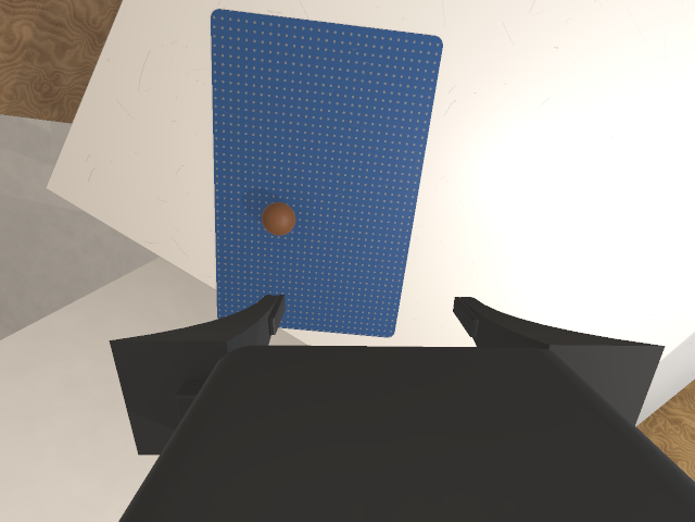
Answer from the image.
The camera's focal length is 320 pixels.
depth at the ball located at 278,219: 42.1 centimetres
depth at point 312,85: 41.4 centimetres
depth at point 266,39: 39.8 centimetres
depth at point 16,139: 126.8 centimetres
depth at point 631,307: 51.3 centimetres
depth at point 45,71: 58.7 centimetres
